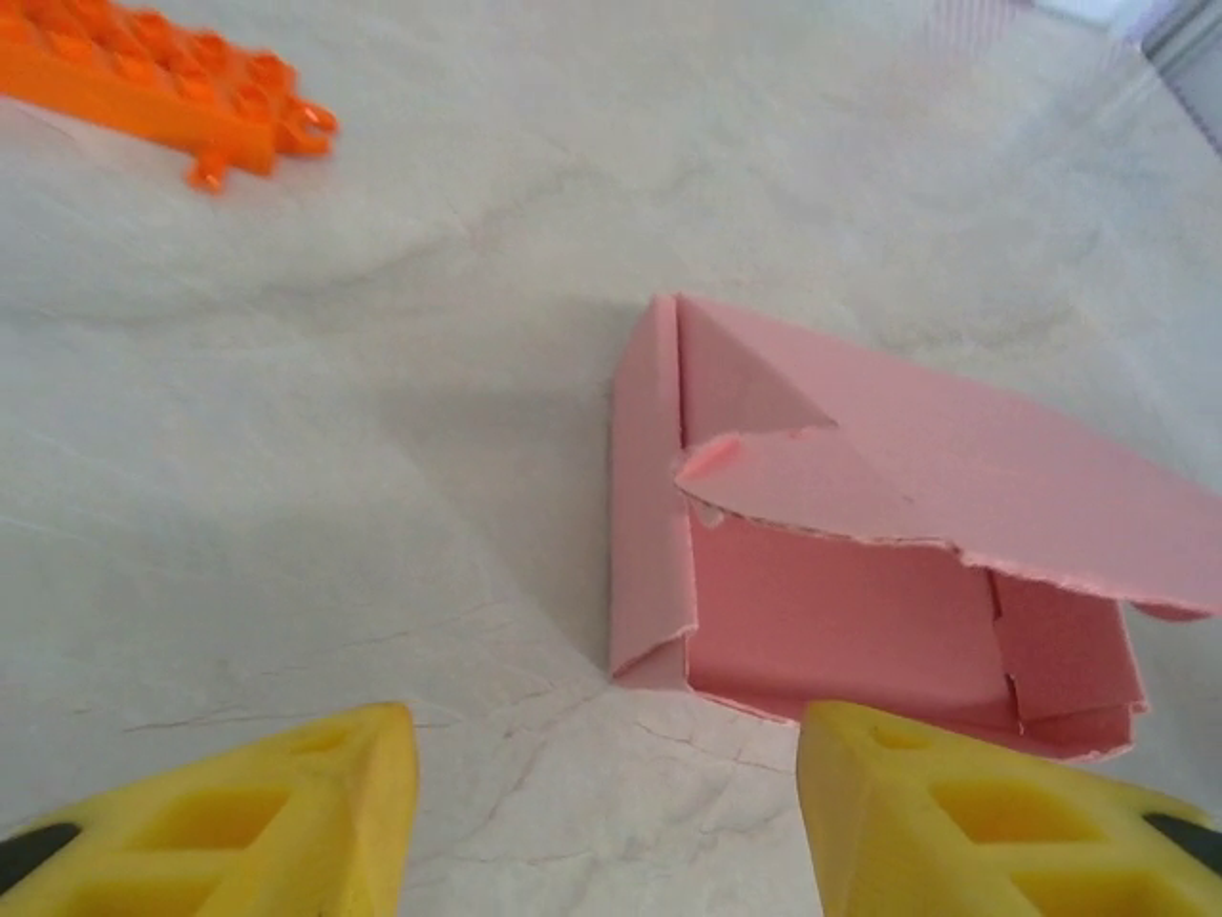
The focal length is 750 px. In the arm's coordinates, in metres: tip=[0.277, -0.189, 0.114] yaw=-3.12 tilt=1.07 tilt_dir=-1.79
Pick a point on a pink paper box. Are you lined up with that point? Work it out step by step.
Pink paper box: at (774, 472)
Going straight down, the gripper lands at: (435, 828)
Offset right in the image ≈ 0.028 m
Offset up in the image ≈ 0.042 m
Image right, in the arm's axes = (cos(yaw), sin(yaw)) = (cos(-3.12), sin(-3.12)) = (-1.000, -0.022)
Image up, in the arm's axes = (-sin(yaw), cos(yaw)) = (0.022, -1.000)
Move = offset right × image right + offset up × image up = 0.028 × (-1.000, -0.022) + 0.042 × (0.022, -1.000) = (-0.027, -0.043) m
Goal = tip + move = (0.277, -0.189) + (-0.027, -0.043) = (0.250, -0.232) m
Length of the move = √((-0.027)² + (-0.043)²) = 0.051 m
Lined up (within 0.02 m)? 0.051 ≥ 0.02, so no
